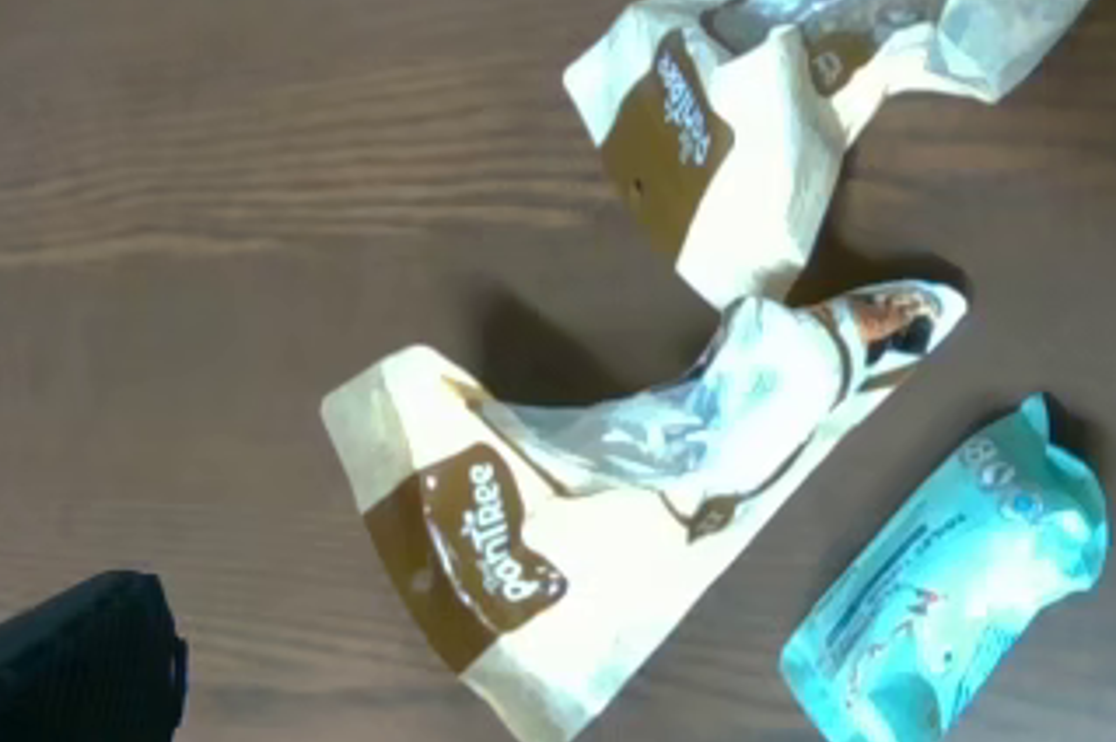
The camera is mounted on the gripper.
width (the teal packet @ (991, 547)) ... 5.2 cm.
